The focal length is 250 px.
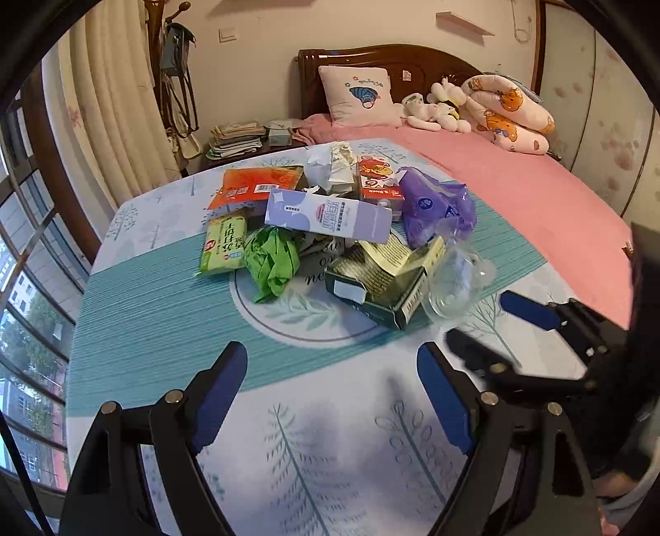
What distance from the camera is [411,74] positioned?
107.4cm

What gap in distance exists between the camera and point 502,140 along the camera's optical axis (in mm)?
1060

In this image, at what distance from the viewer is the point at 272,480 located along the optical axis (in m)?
0.133

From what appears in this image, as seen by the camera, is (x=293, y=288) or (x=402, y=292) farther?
(x=293, y=288)

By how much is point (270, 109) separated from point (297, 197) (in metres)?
1.248

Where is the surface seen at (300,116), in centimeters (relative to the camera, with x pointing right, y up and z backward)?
(-15.9, 89.9, -120.1)

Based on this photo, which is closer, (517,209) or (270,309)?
(270,309)

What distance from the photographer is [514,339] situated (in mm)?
198

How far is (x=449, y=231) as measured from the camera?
25.0cm

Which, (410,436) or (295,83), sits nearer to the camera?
(410,436)

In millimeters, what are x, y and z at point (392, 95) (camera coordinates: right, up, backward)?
(362, 1048, -1143)

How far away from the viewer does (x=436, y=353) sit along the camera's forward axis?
0.326ft

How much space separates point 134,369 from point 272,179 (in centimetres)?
26.8

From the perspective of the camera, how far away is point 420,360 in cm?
11.0

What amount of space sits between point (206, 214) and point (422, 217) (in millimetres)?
302

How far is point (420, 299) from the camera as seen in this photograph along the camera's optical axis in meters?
0.193

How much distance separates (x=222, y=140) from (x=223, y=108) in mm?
296

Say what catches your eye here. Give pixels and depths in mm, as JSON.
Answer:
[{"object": "desk", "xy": [156, 313], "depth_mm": 226}]
